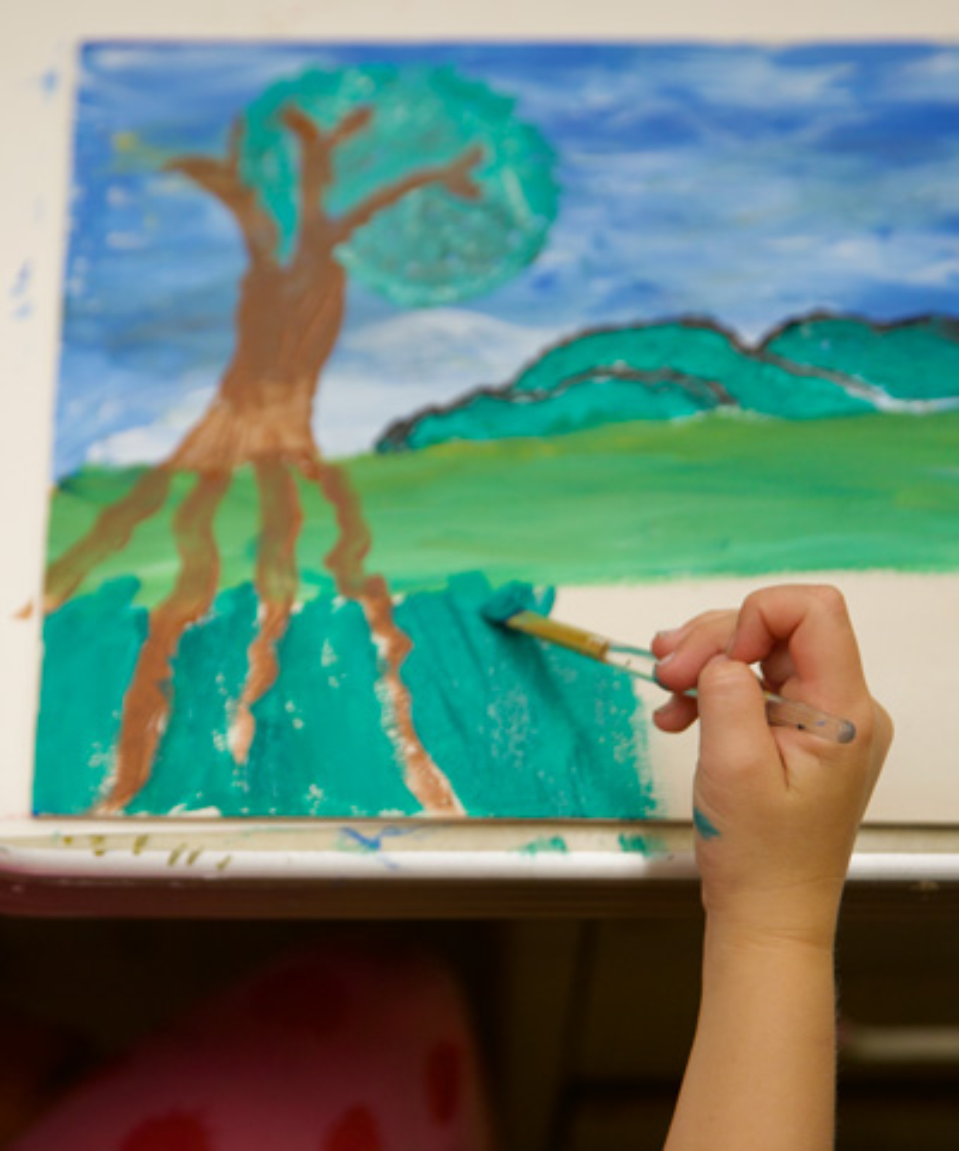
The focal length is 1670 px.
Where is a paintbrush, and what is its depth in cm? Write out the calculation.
Pixel: (646, 660)
Endpoints: (487, 603), (852, 737)
Span in the image = sqrt((852 - 487)^2 + (737 - 603)^2) = 389 px
Actual span: about 13.0 cm
Depth = focal length * actual span / span in the image = 1670 * 13.0 / 389 = 55.8 cm
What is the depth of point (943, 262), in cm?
62.1
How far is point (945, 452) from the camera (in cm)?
59.5
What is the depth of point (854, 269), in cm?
62.1
